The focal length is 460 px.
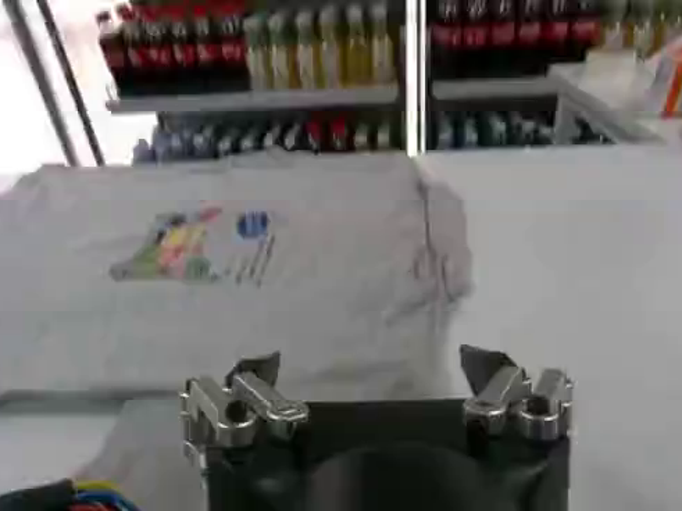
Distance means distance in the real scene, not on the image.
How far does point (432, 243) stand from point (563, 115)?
89.1cm

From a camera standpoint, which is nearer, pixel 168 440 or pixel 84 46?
pixel 168 440

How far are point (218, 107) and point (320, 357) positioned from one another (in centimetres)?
123.3

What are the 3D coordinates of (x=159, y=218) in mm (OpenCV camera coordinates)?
(-207, -42, 533)

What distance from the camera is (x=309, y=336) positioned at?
0.338 meters

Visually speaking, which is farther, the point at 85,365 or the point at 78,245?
the point at 78,245

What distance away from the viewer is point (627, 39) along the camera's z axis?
3.914 feet

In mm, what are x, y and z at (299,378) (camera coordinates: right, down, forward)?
(-27, 81, 305)

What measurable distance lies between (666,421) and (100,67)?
2.352 meters

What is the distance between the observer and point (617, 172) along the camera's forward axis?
21.39 inches

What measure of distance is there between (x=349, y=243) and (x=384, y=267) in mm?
54

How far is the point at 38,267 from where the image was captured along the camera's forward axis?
1.511ft

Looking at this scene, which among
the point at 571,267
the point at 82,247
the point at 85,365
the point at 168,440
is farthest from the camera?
the point at 82,247

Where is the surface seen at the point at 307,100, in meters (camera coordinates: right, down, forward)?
(-0.096, -0.449, 1.350)

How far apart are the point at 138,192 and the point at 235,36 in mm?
896

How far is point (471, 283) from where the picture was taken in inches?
14.90

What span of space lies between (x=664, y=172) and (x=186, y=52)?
4.136 feet

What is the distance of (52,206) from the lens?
1.945ft

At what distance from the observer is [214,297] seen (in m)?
0.390

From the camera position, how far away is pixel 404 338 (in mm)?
328

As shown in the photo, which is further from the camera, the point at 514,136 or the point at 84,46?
the point at 84,46

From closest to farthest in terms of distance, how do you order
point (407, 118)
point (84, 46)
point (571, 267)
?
point (571, 267) → point (407, 118) → point (84, 46)

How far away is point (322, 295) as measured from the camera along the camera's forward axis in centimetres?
38.1
